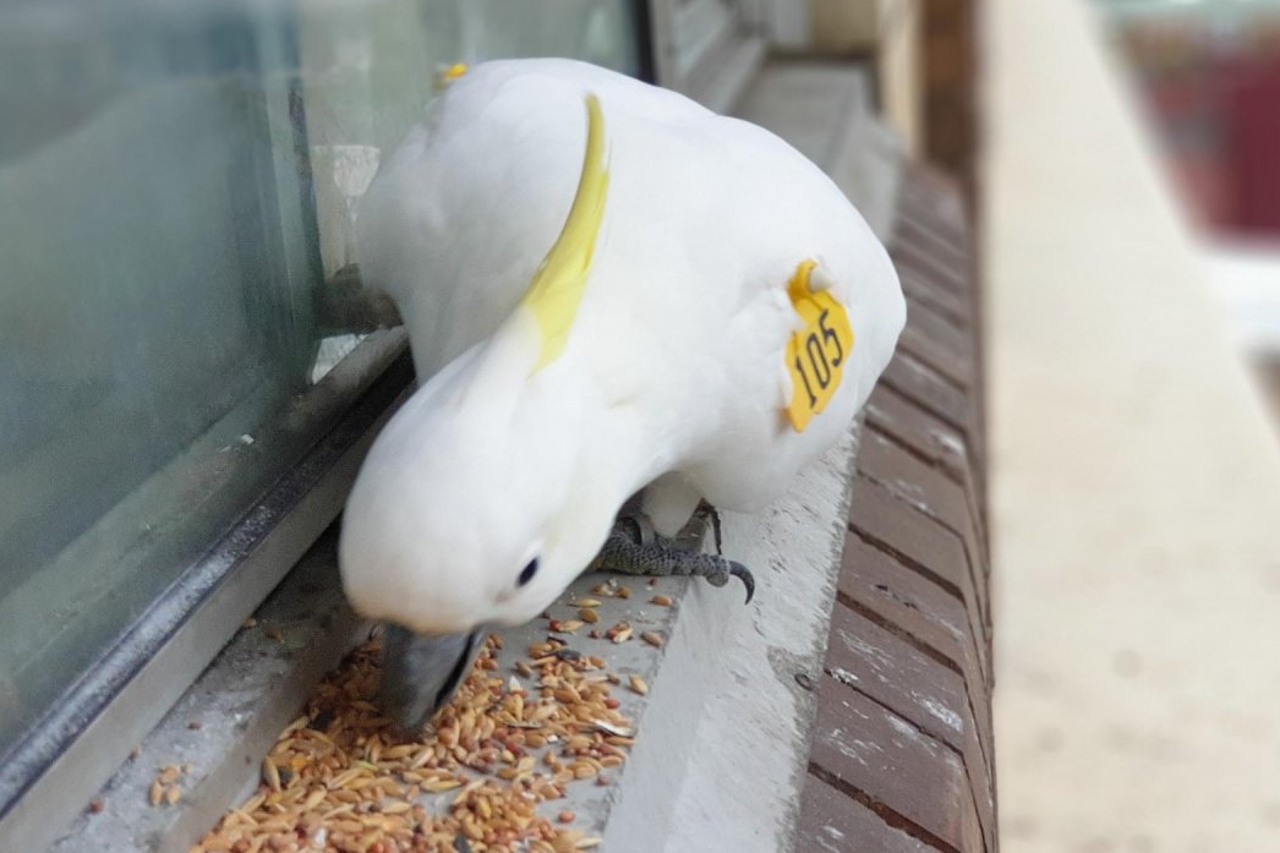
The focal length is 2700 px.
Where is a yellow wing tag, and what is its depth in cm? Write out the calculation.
Location: (815, 348)
Opposite edges: (805, 427), (816, 263)
Span in the image = sqrt((816 - 805)**2 + (427 - 263)**2) = 164 px
Actual span ~ 5.0 cm
Distance from the camera = focal length * actual span / span in the image = 2700 * 5.0 / 164 = 82.3 cm
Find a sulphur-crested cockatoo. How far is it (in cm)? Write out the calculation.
Location: (589, 346)
Opposite edges: (387, 712), (744, 125)
Span in the image = sqrt((744 - 387)**2 + (712 - 125)**2) = 687 px
Actual span ~ 20.1 cm
Distance from the camera = focal length * actual span / span in the image = 2700 * 20.1 / 687 = 79.0 cm
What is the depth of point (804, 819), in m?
0.80
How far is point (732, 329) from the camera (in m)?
0.79
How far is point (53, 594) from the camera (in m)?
0.74
